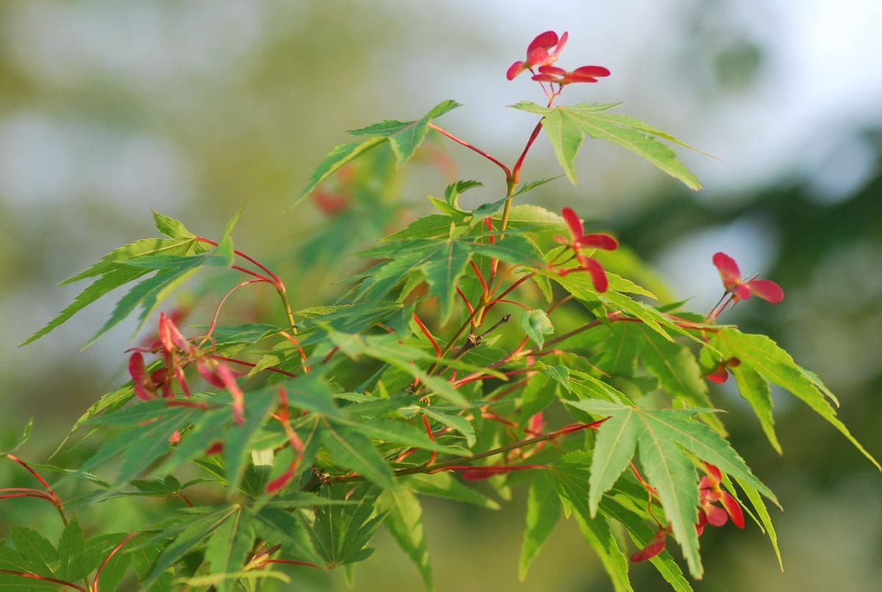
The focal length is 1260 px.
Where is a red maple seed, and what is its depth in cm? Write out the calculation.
Pixel: (586, 243)
Endpoints: (565, 208), (605, 291)
Apparent size = sqrt((605 - 565)**2 + (291 - 208)**2) = 92 px
Physical size ~ 2.3 cm
Depth = focal length * physical size / apparent size = 1260 * 2.3 / 92 = 31.5 cm
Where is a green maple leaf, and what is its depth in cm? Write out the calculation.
Pixel: (661, 460)
Endpoints: (566, 401), (775, 499)
Apparent size = sqrt((775 - 566)**2 + (499 - 401)**2) = 231 px
Physical size ~ 5.7 cm
Depth = focal length * physical size / apparent size = 1260 * 5.7 / 231 = 31.1 cm
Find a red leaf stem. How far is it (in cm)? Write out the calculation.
Pixel: (472, 149)
Endpoints: (429, 123), (511, 172)
Apparent size = sqrt((511 - 429)**2 + (172 - 123)**2) = 96 px
Physical size ~ 2.6 cm
Depth = focal length * physical size / apparent size = 1260 * 2.6 / 96 = 34.1 cm
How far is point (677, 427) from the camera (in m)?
0.322
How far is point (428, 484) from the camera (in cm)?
39.3
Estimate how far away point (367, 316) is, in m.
0.315
